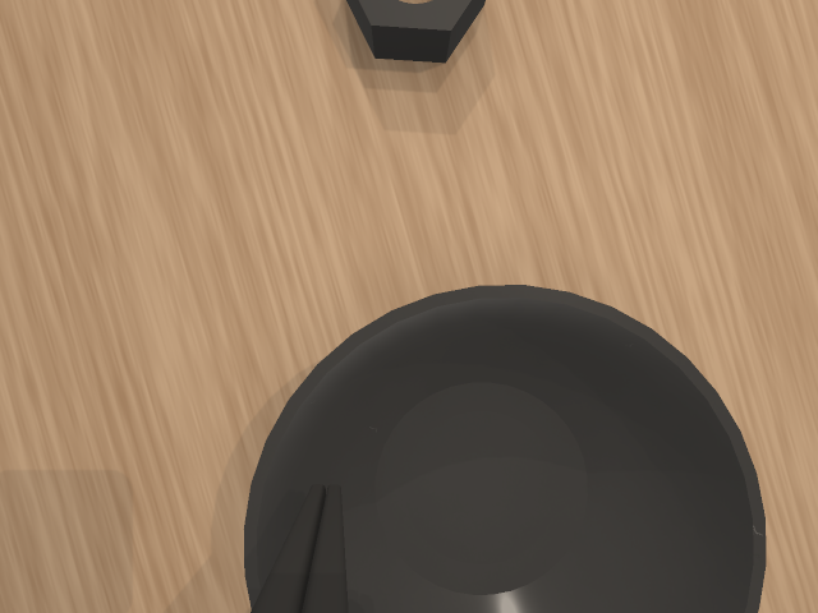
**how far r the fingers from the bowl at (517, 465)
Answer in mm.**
69

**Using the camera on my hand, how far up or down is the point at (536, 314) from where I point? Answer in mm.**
up by 30

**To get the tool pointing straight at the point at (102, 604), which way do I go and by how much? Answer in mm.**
left by 78, down by 66

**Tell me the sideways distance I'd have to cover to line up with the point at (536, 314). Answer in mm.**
right by 50

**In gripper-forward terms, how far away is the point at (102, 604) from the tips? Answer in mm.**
22

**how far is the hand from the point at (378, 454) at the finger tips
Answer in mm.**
44

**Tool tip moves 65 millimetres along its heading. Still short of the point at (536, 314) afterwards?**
no

